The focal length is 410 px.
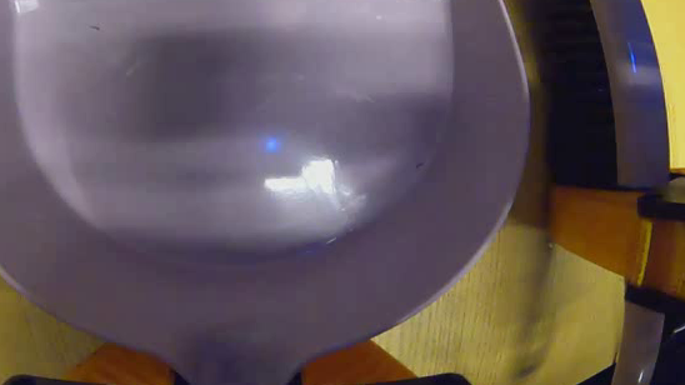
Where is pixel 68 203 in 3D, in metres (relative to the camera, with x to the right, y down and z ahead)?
(-0.095, 0.006, 0.116)

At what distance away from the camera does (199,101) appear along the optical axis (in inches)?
4.97

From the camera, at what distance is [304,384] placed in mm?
90

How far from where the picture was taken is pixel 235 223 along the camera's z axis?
13.5 centimetres

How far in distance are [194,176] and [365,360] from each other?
8.8 cm

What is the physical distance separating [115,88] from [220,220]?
65 mm

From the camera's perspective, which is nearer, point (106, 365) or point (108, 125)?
point (106, 365)

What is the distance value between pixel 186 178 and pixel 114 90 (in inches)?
1.73

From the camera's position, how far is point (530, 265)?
0.175 meters

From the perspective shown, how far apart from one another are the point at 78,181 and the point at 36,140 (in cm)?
2.4

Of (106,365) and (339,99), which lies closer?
(106,365)

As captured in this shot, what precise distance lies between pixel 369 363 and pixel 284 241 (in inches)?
2.30

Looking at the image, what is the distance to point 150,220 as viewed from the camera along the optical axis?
12.7cm

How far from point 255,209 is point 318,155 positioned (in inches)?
1.20

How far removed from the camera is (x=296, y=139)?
137 millimetres

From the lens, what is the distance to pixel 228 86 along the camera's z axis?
12.8cm

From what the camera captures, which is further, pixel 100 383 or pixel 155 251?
pixel 155 251

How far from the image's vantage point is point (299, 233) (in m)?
0.141

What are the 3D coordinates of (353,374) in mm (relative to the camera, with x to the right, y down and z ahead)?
(6, 55, 97)

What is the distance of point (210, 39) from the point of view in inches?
4.76

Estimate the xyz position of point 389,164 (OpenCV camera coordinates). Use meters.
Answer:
(0.018, -0.011, 0.147)
